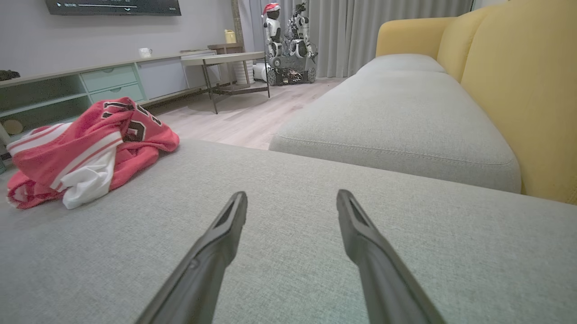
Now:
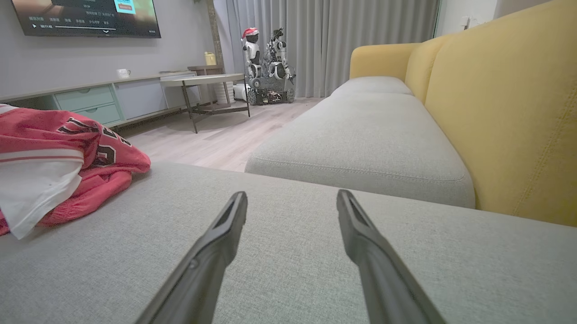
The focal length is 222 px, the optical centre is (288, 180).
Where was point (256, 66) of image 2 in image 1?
[276, 44]
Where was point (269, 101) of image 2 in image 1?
[289, 81]
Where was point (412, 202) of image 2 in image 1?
[459, 185]
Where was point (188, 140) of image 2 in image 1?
[209, 121]
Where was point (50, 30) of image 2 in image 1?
[74, 8]
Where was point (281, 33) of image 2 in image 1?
[303, 8]
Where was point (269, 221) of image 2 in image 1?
[303, 200]
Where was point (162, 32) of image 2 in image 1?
[182, 9]
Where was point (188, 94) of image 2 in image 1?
[208, 73]
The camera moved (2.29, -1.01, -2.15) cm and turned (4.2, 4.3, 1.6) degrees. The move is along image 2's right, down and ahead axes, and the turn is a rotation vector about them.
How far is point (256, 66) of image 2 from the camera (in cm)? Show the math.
In image 1: (276, 44)
Lens distortion: small
With the camera's turn undone = (276, 44) rotated by (-4.2, -4.3, -1.6) degrees = (257, 65)
Shift in x = 257 − 256 = 1 px, too small to triangulate
Depth ≈ 344.7 cm
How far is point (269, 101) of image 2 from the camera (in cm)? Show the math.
In image 1: (289, 81)
Lens distortion: small
With the camera's turn undone = (289, 81) rotated by (-4.2, -4.3, -1.6) degrees = (270, 100)
Shift in x = 270 − 269 = 1 px, too small to triangulate
Depth ≈ 324.3 cm
